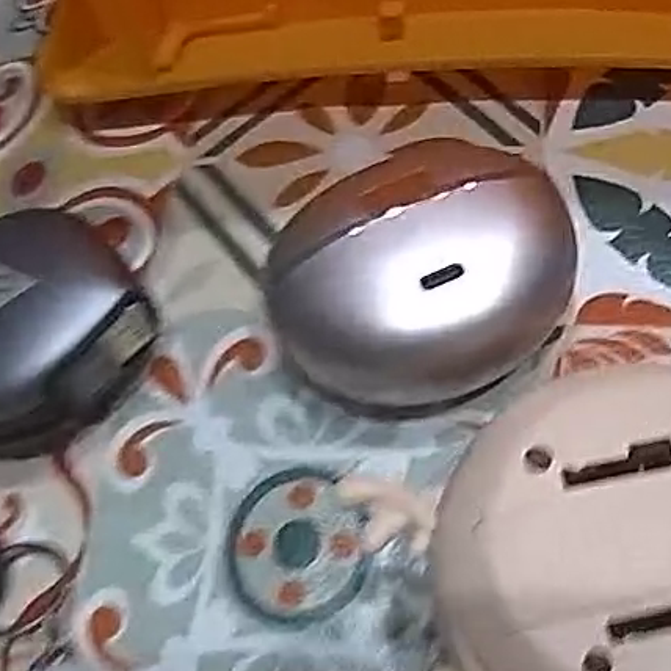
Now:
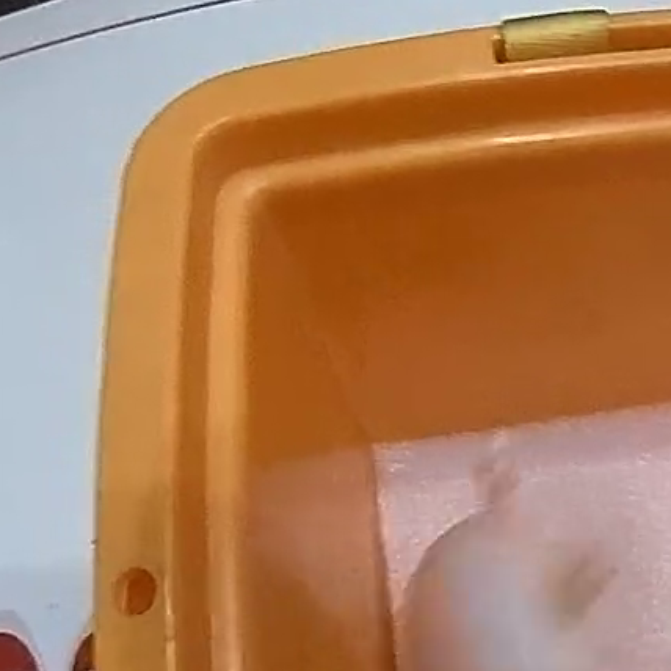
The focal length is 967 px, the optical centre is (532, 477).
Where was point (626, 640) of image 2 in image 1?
out of view
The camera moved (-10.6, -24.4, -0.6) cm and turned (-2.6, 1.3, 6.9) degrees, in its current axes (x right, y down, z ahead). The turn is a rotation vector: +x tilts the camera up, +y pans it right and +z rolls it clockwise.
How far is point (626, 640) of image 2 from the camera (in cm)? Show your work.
Same point in image 1: out of view, so can't triangulate
Estimated depth ≈ 25.8 cm
